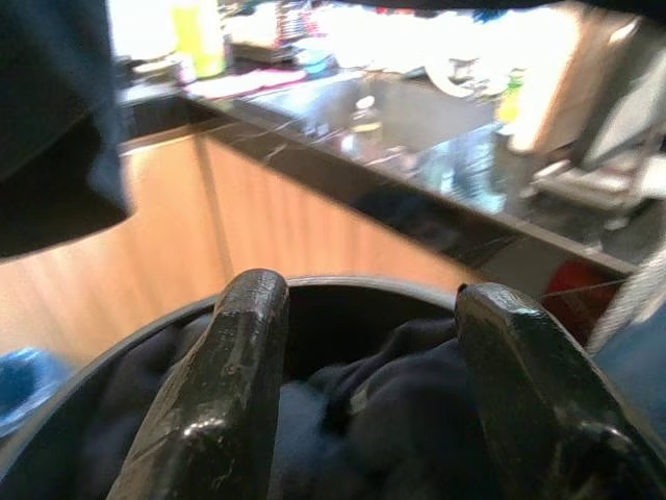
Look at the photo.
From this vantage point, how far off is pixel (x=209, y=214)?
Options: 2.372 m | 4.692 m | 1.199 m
1.199 m
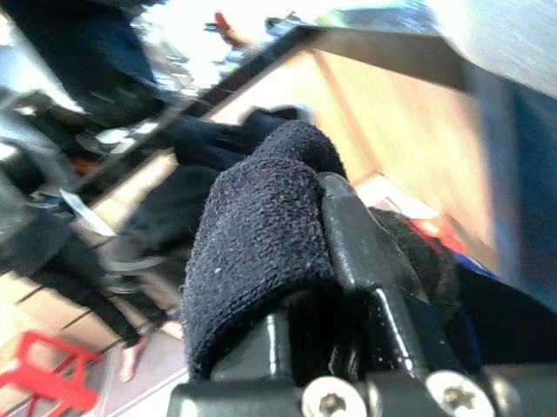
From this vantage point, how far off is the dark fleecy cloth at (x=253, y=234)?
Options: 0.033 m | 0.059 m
0.059 m
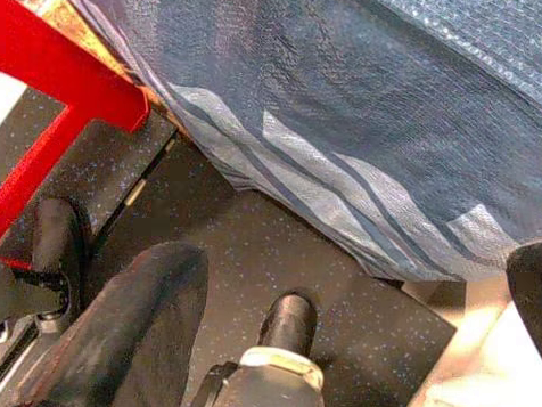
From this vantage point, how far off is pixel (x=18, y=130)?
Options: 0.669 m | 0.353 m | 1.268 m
0.669 m
